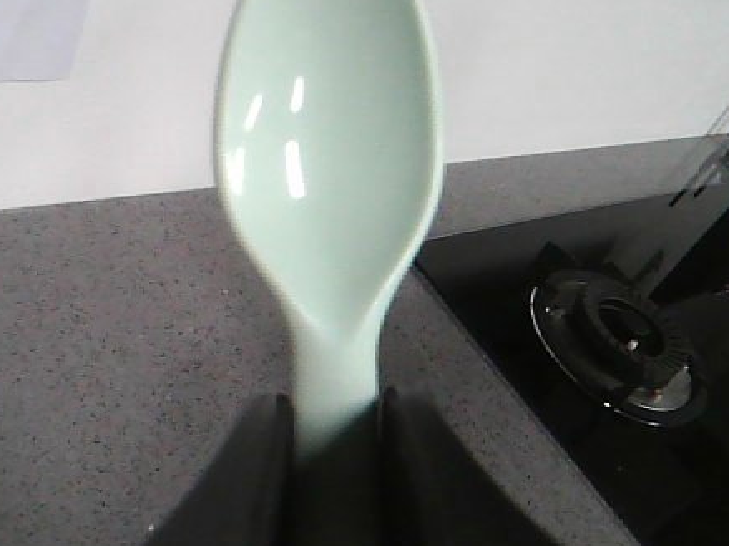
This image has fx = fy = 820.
From this vantage point, how far off is the point at (605,173) in cm? Format: JSON -> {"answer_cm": 104.9}
Range to the point at (661,339) in cm? Format: JSON -> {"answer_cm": 75.9}
In this picture, how far from the camera is the point at (205,253) in cm? Format: JSON -> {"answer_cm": 63.8}
